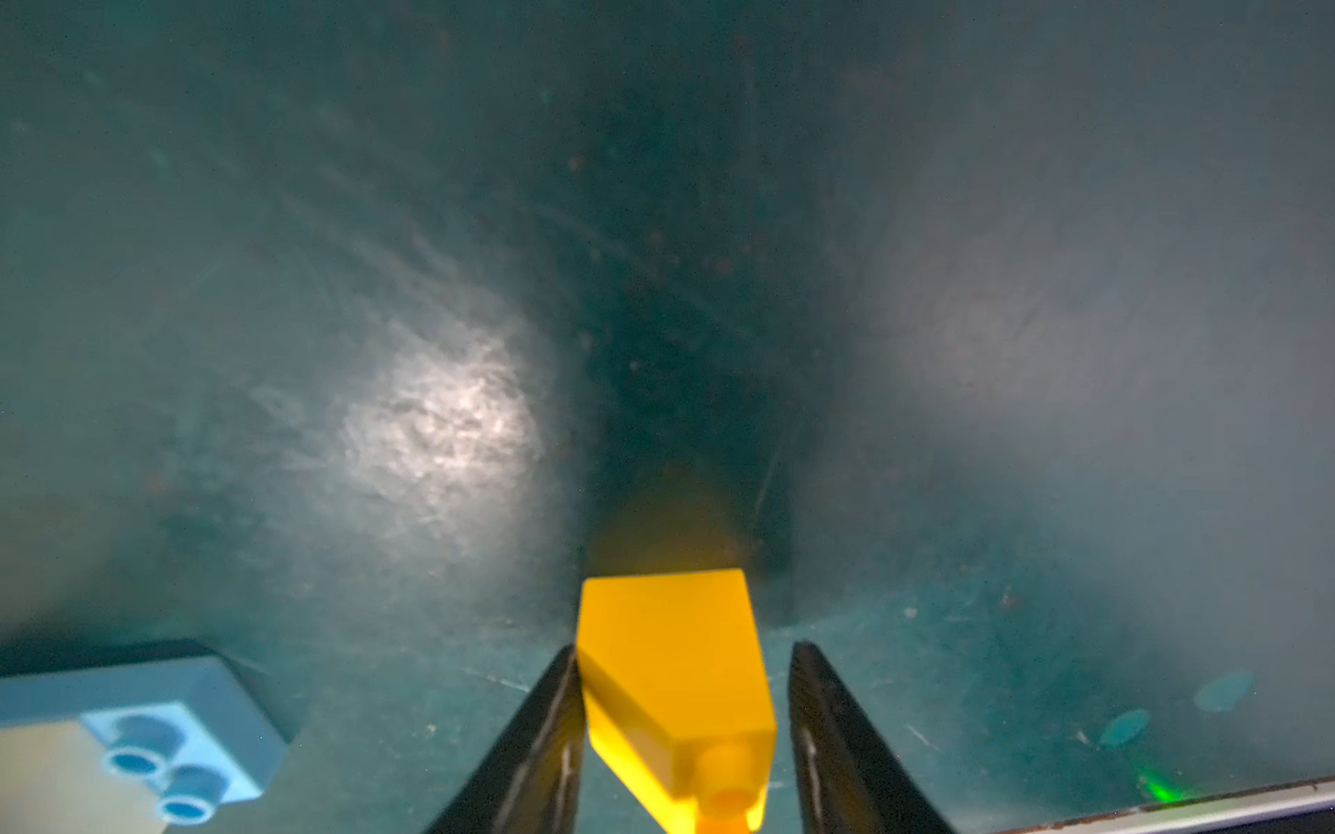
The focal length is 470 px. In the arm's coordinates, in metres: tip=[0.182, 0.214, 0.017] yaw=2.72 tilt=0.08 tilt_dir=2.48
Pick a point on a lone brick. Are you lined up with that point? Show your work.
Lone brick: pixel (672, 687)
Going straight down, the gripper lands at: (677, 632)
Gap right in the image ≈ -0.002 m
Gap up in the image ≈ 0.017 m (measured parallel to the ground, though from here the point appears below the landing spot)
Image right, in the arm's axes = (cos(yaw), sin(yaw)) = (cos(2.72), sin(2.72)) = (-0.912, 0.409)
Image up, in the arm's axes = (-sin(yaw), cos(yaw)) = (-0.409, -0.912)
Move = gap right × image right + gap up × image up = -0.002 × (-0.912, 0.409) + 0.017 × (-0.409, -0.912) = (-0.005, -0.016) m
Target = tip + move = (0.182, 0.214) + (-0.005, -0.016) = (0.177, 0.198) m
Distance to move = √((-0.005)² + (-0.016)²) = 0.017 m
Lined up (within 0.02 m)? 0.017 < 0.02, so yes
